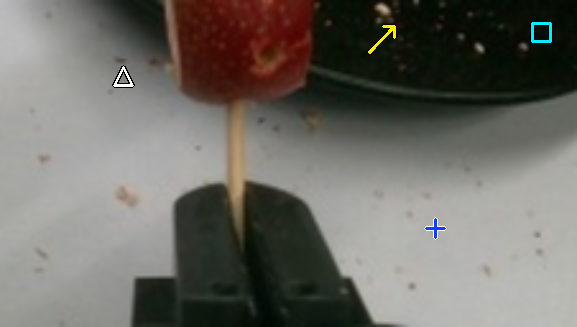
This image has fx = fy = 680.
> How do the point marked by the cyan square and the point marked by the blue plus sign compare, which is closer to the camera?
the point marked by the blue plus sign
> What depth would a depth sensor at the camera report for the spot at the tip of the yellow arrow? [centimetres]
approx. 20.5 cm
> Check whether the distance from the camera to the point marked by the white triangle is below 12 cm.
no
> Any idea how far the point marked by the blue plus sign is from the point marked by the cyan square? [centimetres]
approx. 7.6 cm
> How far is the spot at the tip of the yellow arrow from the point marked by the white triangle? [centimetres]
approx. 8.0 cm
